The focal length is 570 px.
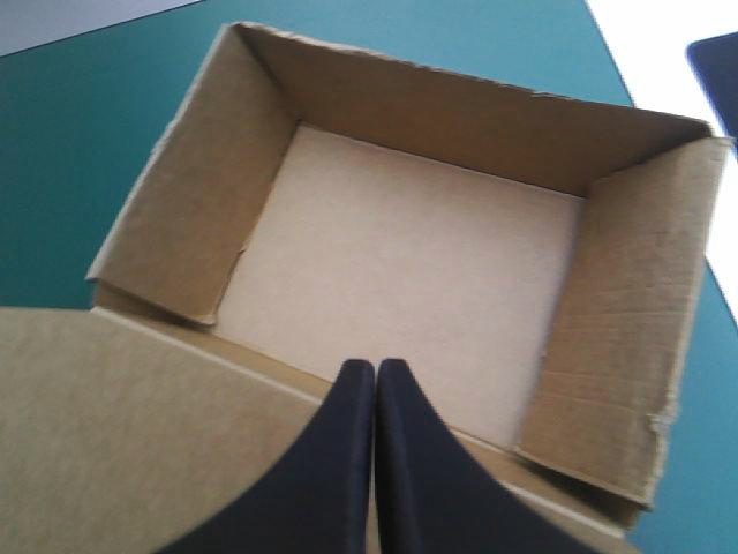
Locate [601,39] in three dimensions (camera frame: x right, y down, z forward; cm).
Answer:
(17.7, -15.9, 43.5)

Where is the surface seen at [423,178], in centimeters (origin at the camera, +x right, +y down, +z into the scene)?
(4.0, -5.1, 40.2)

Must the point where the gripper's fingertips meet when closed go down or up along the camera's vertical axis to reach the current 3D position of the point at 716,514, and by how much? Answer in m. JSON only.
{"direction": "down", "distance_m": 0.114}

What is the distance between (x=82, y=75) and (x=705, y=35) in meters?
0.508

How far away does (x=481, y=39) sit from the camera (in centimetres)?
45.3

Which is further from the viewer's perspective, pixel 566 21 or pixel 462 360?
pixel 566 21

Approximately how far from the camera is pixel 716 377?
34.1 cm

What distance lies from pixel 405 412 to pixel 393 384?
0.010 metres

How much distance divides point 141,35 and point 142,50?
0.018m

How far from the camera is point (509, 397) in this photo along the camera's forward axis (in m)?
0.343

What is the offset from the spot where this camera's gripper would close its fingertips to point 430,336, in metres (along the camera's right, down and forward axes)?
(0.040, 0.025, 0.252)

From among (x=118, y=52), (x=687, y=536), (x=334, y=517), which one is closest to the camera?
(x=334, y=517)

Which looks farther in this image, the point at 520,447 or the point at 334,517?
the point at 520,447

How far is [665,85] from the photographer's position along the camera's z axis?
1.358 feet

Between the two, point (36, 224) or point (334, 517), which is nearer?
point (334, 517)

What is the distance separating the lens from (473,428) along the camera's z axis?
0.342 meters

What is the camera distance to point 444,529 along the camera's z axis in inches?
2.50

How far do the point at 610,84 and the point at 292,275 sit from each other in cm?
27.0

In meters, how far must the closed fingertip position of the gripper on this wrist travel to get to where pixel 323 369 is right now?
0.252

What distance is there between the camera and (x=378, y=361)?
0.368m

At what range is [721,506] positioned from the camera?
318 millimetres

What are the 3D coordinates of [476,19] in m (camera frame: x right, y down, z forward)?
(0.087, -0.186, 0.460)

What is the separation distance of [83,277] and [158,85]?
0.174m

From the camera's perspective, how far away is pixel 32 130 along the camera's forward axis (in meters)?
0.494

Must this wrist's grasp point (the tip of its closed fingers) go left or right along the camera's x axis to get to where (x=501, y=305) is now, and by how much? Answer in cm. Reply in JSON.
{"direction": "right", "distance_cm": 8.3}

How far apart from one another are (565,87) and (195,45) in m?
0.311

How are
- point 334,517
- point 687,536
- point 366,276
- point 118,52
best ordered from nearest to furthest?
point 334,517
point 687,536
point 366,276
point 118,52
